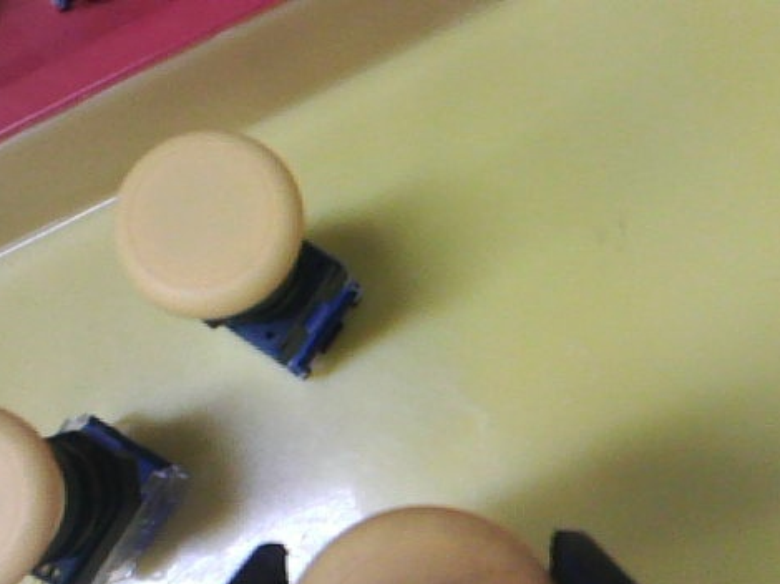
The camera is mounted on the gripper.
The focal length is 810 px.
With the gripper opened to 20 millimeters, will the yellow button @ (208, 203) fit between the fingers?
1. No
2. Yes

1

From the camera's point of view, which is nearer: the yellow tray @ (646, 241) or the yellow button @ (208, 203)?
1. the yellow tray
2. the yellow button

2

